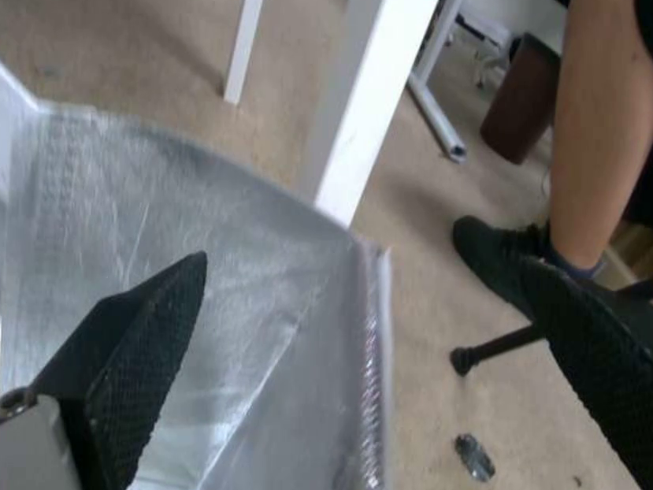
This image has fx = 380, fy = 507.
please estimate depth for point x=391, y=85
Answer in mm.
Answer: 181 mm
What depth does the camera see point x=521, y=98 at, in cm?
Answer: 125.4 cm
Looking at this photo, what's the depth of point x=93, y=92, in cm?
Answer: 56.8 cm
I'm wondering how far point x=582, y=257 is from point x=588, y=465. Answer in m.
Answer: 0.266 m
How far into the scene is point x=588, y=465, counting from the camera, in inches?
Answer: 20.5 in
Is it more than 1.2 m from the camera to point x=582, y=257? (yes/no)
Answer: No
